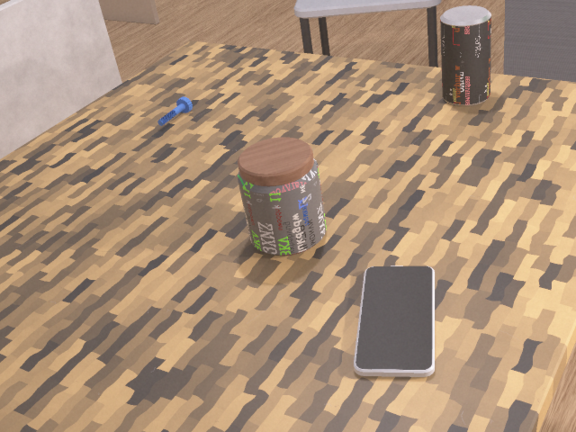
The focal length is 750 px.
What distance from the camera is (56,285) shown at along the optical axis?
0.82 metres

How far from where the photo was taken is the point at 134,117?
1147mm

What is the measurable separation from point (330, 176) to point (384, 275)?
21.8 cm

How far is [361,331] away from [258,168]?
197 mm

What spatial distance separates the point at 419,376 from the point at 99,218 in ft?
1.53

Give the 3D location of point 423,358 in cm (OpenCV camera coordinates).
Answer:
(11.7, 12.3, 64.0)

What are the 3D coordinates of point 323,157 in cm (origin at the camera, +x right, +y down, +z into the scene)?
(4.6, -7.5, 96.4)

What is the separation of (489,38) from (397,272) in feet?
1.34

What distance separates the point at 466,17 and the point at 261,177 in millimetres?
405

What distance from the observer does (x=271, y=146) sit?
79.1 cm

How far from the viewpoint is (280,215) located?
0.77 m

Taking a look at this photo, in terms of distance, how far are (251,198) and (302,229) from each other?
0.06 metres

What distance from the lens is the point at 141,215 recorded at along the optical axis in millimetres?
911

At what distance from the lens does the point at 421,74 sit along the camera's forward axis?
1131 mm

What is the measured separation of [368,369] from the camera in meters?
0.64

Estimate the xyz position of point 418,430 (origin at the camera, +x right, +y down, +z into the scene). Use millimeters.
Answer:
(103, 170, 589)

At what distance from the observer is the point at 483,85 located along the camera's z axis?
1.01 meters

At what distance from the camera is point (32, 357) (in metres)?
0.73
